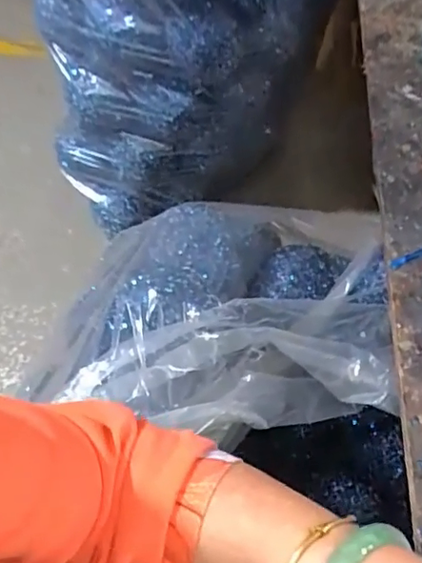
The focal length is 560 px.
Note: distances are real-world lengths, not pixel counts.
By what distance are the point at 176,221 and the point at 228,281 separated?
0.107m

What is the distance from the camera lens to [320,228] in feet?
2.720

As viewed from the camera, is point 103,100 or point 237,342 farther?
point 103,100

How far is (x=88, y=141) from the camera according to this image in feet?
4.341

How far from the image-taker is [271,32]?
1114mm

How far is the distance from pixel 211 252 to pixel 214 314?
154 mm

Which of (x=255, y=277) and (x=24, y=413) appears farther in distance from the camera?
(x=255, y=277)

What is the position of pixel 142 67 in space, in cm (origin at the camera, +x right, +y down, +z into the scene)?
(-12.2, -38.3, 112.5)

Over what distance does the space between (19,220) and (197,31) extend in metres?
0.756

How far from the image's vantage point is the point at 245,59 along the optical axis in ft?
3.720

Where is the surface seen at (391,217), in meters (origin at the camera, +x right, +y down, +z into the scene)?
(0.209, -0.070, 0.646)

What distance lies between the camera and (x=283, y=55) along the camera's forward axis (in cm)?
119.7

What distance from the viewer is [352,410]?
2.190 ft

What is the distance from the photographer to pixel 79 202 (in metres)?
1.435

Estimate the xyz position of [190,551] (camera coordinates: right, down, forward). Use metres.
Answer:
(-0.011, 0.136, 0.263)

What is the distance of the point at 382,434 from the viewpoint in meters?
0.794

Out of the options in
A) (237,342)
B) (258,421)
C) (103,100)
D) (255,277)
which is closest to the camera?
(258,421)

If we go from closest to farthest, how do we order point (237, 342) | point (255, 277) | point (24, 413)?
1. point (24, 413)
2. point (237, 342)
3. point (255, 277)

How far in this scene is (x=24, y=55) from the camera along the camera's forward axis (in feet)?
6.562

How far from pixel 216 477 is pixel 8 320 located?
1.197 meters

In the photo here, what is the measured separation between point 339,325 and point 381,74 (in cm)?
36.6

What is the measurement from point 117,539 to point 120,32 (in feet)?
3.219
